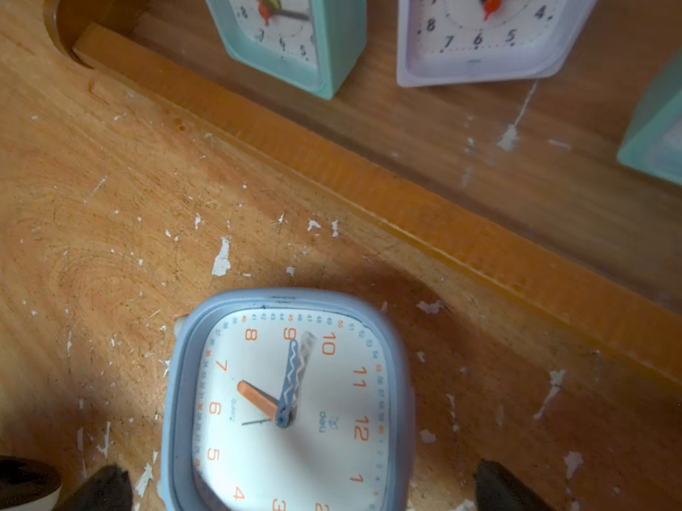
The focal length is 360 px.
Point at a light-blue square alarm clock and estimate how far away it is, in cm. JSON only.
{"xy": [290, 12], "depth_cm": 13.0}
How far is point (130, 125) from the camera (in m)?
0.215
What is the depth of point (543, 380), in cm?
14.3
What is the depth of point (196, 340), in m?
0.140
